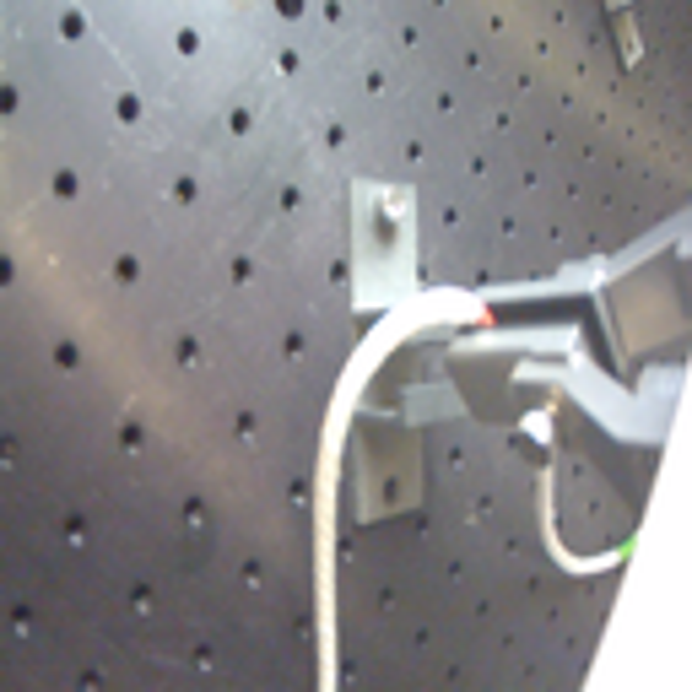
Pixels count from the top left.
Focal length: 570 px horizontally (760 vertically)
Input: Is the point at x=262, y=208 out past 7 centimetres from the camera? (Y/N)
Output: Y
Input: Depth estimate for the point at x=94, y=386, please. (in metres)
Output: About 0.14 metres
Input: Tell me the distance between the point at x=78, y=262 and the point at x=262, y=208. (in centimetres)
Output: About 6 centimetres
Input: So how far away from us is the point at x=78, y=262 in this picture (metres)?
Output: About 0.14 metres
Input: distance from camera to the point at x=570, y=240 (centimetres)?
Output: About 26 centimetres
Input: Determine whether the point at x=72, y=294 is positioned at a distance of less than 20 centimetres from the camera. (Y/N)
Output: Y
